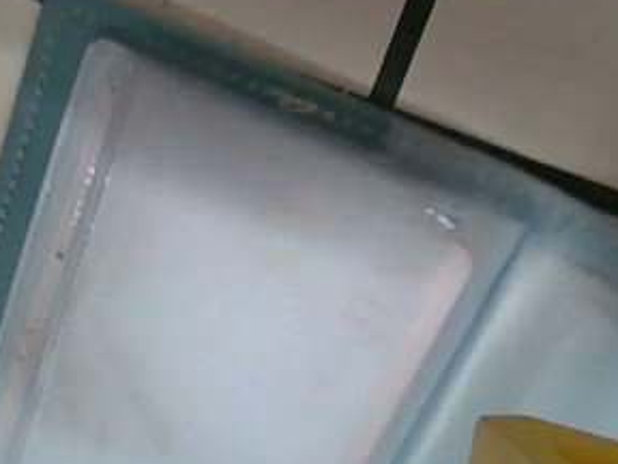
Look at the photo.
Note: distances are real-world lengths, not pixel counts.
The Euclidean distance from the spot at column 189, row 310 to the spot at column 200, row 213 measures 17 millimeters.
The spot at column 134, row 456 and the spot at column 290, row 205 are 57 millimeters apart.
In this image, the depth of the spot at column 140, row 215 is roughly 143 millimeters.
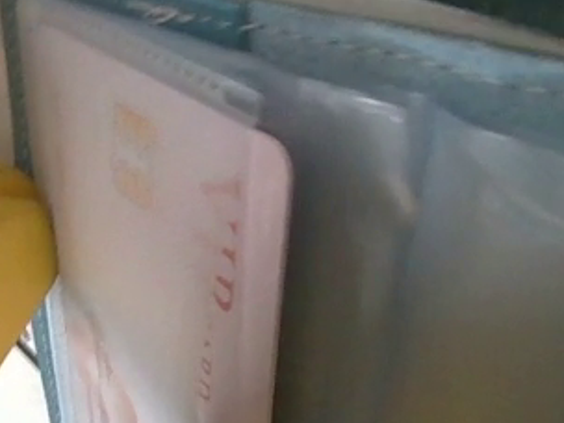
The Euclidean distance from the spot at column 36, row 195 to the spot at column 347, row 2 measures 68 millimeters.
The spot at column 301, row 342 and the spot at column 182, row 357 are 17 millimeters apart.
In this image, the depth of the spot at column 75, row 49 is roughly 93 millimeters.
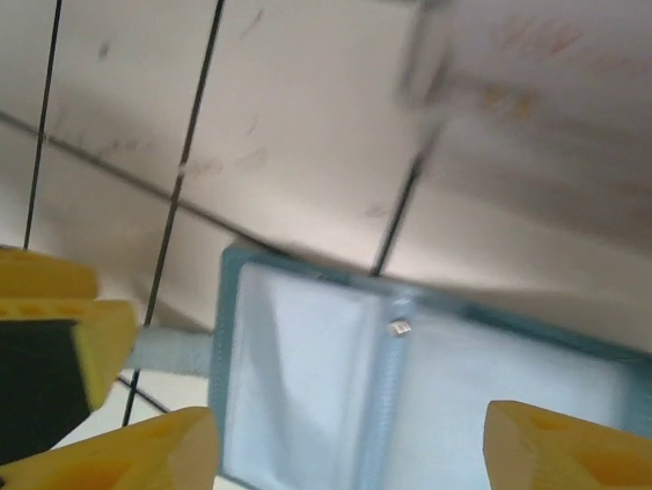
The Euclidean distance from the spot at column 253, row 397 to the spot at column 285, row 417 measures 17 millimeters.
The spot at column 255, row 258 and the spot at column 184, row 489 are 117 millimeters apart.
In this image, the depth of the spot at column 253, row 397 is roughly 193 millimeters.
